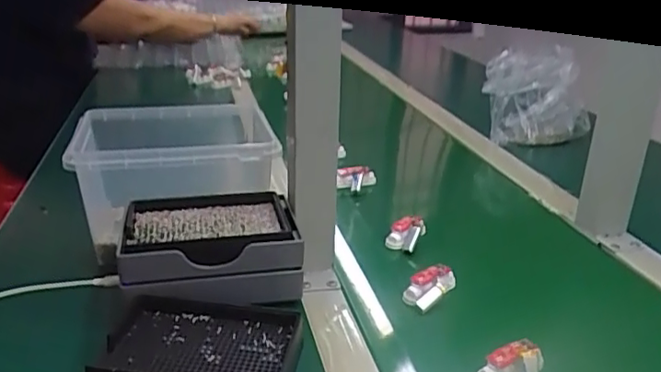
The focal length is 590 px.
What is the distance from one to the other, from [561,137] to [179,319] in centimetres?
68.4

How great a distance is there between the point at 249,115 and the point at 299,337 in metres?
0.347

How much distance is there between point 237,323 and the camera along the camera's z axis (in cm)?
46.7

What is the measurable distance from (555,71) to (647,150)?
0.375m

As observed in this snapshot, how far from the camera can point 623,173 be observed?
2.096 feet

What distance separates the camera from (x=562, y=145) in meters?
0.936

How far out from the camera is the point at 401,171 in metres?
2.381

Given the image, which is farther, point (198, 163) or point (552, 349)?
point (552, 349)

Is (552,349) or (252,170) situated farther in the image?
(552,349)

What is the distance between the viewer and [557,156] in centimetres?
95.7

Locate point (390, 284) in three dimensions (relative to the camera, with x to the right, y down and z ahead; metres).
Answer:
(0.069, 0.114, 0.672)

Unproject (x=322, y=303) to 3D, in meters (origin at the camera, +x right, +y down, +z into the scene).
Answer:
(-0.007, 0.108, 0.537)

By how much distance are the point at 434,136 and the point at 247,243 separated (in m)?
1.991

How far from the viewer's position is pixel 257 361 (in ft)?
1.409

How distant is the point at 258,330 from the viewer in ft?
1.500

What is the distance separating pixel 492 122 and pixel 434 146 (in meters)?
1.497

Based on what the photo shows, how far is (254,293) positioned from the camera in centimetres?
49.6

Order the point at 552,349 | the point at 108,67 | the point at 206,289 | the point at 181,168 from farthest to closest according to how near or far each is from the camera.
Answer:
the point at 108,67 > the point at 552,349 > the point at 181,168 > the point at 206,289

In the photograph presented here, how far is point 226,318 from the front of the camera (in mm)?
467

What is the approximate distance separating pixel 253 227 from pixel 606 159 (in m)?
0.393

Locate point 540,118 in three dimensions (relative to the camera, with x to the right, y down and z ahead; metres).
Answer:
(0.342, -0.110, 0.952)

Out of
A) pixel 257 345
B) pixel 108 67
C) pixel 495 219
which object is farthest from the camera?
pixel 108 67

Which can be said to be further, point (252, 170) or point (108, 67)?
point (108, 67)
